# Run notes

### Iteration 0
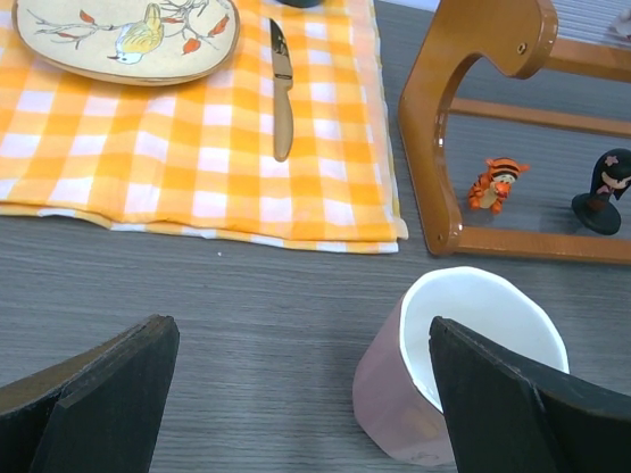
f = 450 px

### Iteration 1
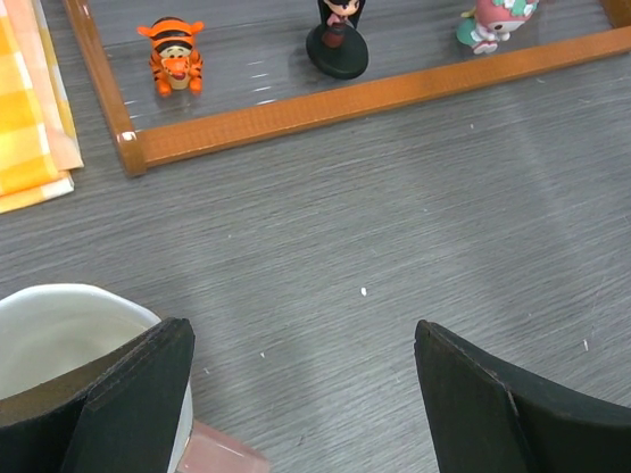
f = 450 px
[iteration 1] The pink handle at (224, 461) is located 6.0 cm from the end effector's fingertips.

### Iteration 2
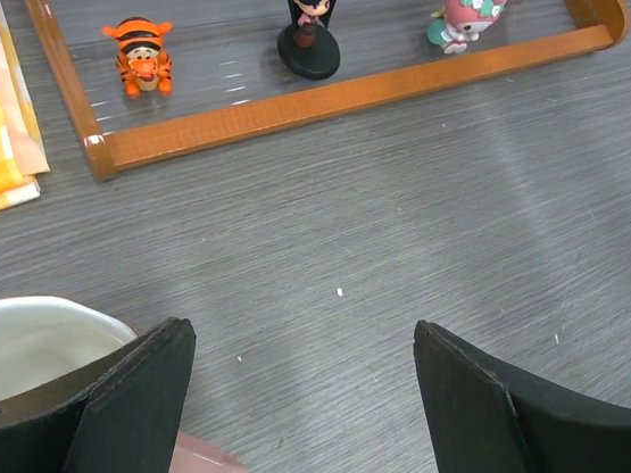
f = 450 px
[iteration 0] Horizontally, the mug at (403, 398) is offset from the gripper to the right.
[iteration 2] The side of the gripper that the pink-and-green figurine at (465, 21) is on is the right.
